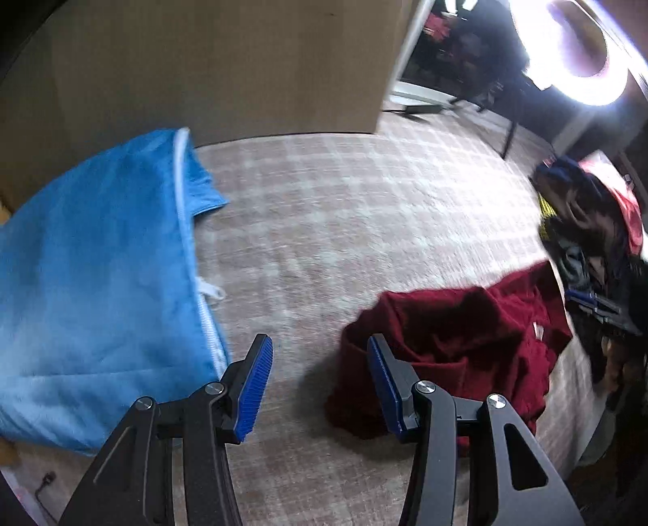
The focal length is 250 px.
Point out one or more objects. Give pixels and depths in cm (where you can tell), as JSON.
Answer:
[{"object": "carpet", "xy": [344, 211], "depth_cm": 23.0}, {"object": "bright ring light", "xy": [575, 45]}, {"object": "folded blue garment", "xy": [97, 291]}, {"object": "wooden panel", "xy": [211, 65]}, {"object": "crumpled dark red garment", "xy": [458, 344]}]

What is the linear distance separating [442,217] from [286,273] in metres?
0.186

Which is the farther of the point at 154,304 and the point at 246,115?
the point at 246,115

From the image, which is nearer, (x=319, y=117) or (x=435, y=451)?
(x=435, y=451)

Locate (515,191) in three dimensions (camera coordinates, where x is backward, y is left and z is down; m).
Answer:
(-0.330, -0.357, -0.145)

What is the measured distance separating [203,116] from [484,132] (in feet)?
1.855

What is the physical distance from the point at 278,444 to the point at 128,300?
0.135m

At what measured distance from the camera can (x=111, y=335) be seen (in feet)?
0.319

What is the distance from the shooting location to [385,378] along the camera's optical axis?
8.3 centimetres

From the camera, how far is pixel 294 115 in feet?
0.819

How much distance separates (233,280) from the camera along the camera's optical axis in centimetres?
18.4

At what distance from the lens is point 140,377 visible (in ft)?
0.309

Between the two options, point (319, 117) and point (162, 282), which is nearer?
point (162, 282)

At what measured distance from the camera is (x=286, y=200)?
0.732 ft

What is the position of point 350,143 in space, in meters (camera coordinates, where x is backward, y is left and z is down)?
(-0.276, -0.039, -0.159)

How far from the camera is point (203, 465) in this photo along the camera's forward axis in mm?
41

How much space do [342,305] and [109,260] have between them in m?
0.170

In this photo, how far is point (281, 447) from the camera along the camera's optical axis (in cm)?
14.1
